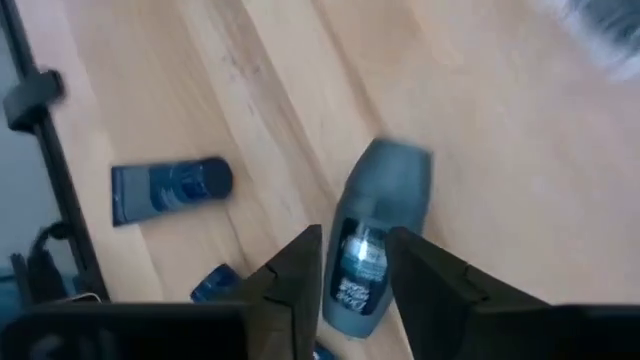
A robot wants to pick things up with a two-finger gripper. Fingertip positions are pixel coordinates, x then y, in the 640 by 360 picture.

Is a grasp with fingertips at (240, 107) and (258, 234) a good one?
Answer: No

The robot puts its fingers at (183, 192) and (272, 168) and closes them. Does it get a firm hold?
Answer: No

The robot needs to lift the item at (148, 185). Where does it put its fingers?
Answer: [[167, 149], [169, 230]]

